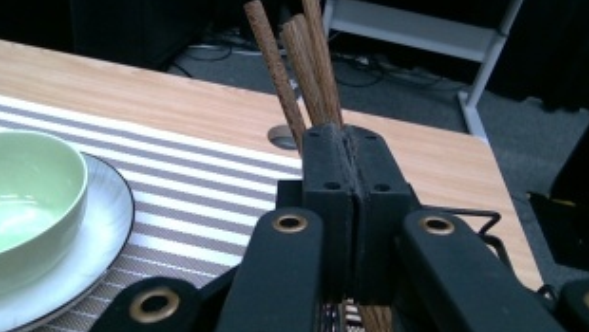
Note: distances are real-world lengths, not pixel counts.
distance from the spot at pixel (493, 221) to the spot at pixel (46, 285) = 37.6 centimeters
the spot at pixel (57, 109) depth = 45.4 centimeters
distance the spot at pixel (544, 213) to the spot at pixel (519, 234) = 113.6 centimeters
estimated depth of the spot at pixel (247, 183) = 40.5 centimeters
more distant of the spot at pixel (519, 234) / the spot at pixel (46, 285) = the spot at pixel (519, 234)
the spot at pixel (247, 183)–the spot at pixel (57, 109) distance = 23.4 centimeters
